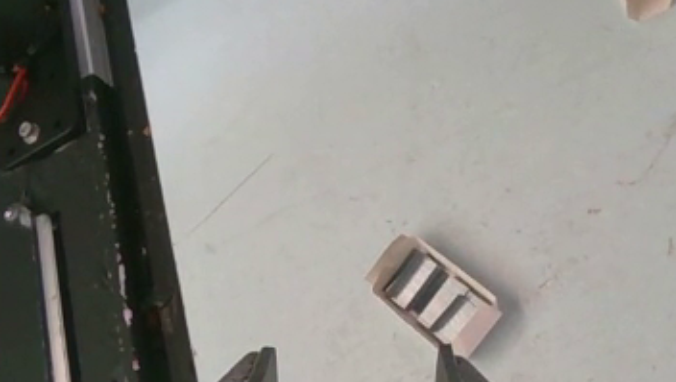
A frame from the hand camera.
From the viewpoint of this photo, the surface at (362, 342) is 39.9 centimeters away.
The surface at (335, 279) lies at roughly 41.9 centimeters from the camera.
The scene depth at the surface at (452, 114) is 42.4 centimeters.
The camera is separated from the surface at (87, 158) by 52.9 centimeters.
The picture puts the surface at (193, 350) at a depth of 44.4 centimeters.
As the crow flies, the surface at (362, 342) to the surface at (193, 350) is 10.2 centimeters.
